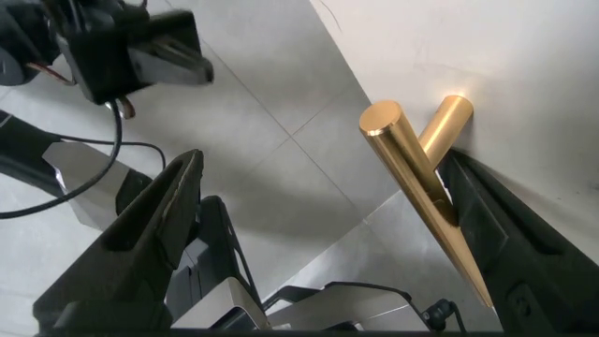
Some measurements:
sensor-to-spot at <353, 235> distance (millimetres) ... 914
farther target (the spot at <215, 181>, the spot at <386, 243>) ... spot at <386, 243>
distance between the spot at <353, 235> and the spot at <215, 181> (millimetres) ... 444
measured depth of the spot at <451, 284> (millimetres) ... 673
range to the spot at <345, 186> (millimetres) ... 801
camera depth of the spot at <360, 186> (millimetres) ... 812
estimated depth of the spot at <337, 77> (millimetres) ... 602
